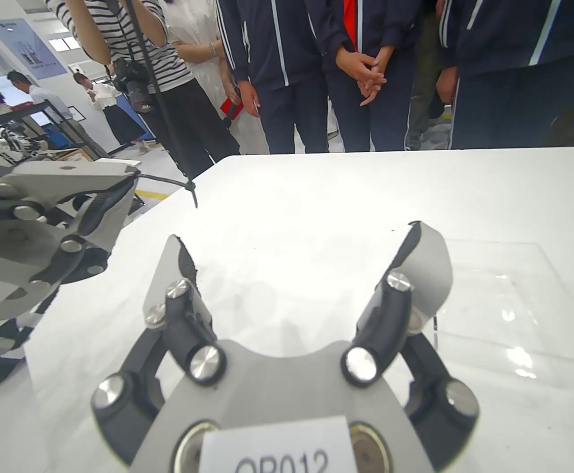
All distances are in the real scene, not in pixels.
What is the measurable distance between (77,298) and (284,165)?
44.2cm

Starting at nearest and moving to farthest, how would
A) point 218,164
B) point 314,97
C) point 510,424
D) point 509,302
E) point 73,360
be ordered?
point 510,424
point 509,302
point 73,360
point 218,164
point 314,97

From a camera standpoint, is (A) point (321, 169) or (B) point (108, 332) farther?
(A) point (321, 169)

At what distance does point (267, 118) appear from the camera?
0.86m

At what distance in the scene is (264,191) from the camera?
419 mm

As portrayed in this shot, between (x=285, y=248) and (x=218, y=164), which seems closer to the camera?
(x=285, y=248)

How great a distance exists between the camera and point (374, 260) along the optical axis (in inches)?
9.59

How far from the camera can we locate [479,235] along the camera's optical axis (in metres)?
0.23

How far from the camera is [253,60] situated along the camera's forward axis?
74.9 centimetres

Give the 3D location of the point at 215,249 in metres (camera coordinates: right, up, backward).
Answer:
(-0.141, -0.047, -0.328)

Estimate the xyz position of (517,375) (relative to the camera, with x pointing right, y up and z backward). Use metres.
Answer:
(0.157, -0.112, -0.144)

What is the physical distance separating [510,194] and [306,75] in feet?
2.53

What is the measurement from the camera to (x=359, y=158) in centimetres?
41.8

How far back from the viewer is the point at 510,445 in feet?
0.40

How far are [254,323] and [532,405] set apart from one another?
229 mm

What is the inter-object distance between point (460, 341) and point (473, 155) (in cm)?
30.6

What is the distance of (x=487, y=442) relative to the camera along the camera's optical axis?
0.416ft

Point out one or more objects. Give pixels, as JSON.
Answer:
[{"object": "clear plastic sheet", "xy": [492, 291]}, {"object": "zip tie", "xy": [163, 179]}]
